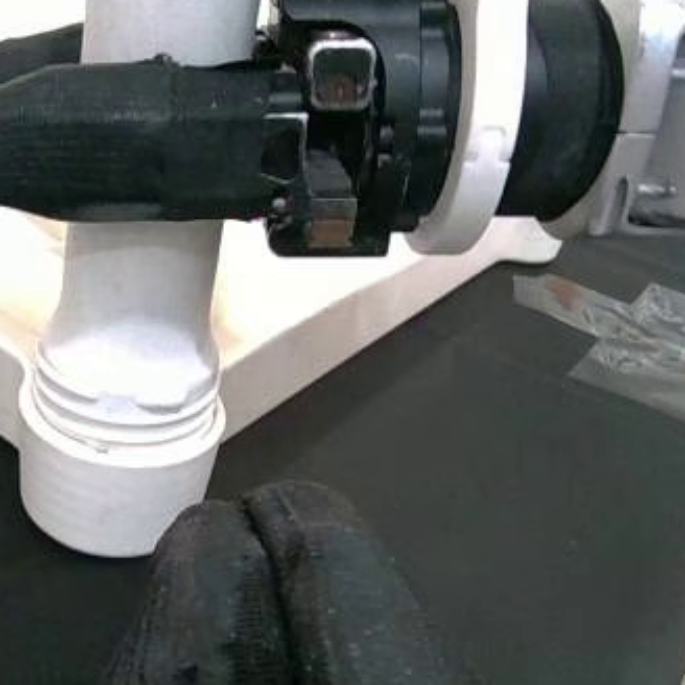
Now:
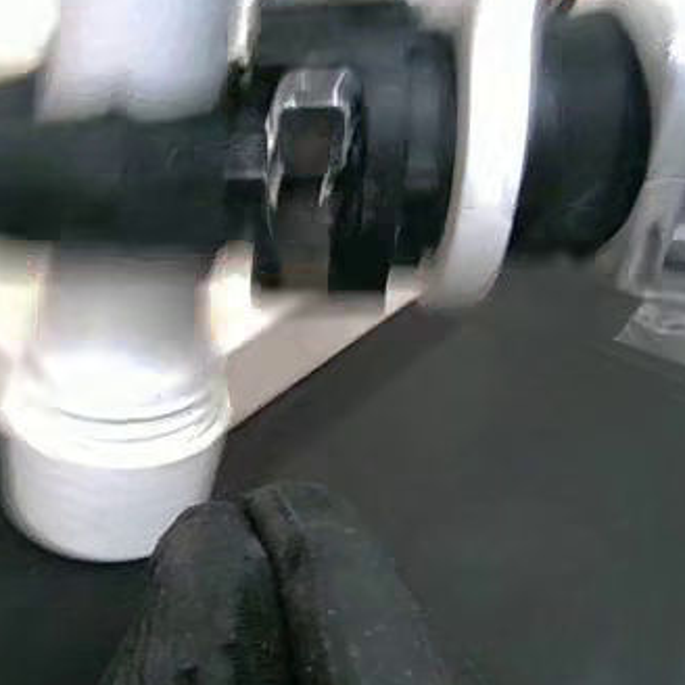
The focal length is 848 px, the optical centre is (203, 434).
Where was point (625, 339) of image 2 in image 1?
[579, 374]
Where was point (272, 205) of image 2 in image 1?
moved
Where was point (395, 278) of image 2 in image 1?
moved
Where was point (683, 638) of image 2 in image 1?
[622, 648]
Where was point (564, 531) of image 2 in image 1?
[516, 549]
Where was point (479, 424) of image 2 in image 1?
[439, 449]
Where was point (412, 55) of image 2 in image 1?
moved
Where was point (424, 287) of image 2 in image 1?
moved
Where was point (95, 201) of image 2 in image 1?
moved
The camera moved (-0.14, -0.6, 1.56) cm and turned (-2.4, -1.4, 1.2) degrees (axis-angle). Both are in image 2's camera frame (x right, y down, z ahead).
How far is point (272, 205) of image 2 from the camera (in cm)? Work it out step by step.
Same point in image 1: it moved, so can't triangulate
Depth ≈ 14.7 cm
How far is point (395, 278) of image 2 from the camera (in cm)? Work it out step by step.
Same point in image 1: it moved, so can't triangulate
Depth ≈ 16.3 cm
